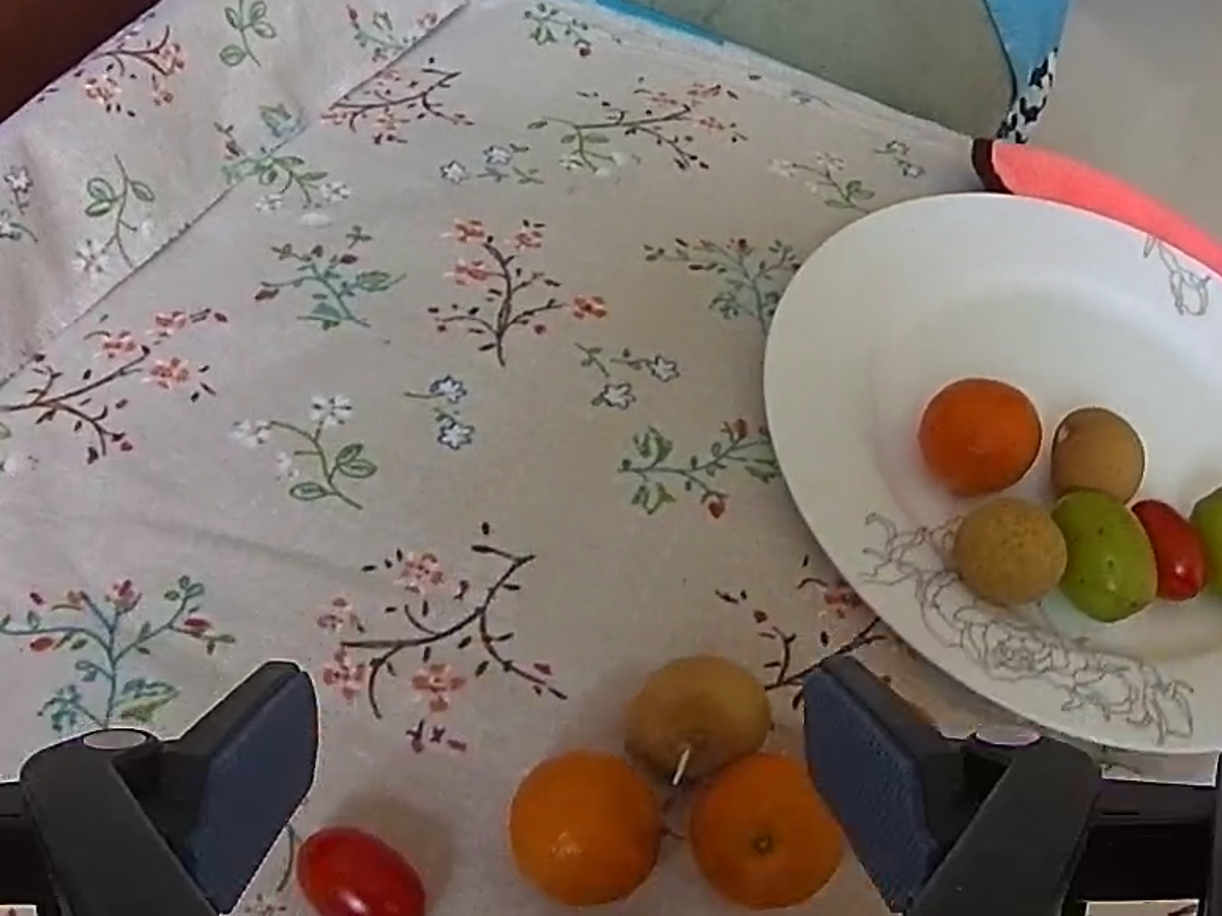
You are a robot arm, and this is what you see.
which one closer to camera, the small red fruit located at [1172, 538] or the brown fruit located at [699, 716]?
the brown fruit
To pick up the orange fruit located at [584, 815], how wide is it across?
1.2 inches
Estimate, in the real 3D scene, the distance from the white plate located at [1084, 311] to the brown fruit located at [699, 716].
8.8 inches
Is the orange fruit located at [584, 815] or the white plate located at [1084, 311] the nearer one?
the orange fruit
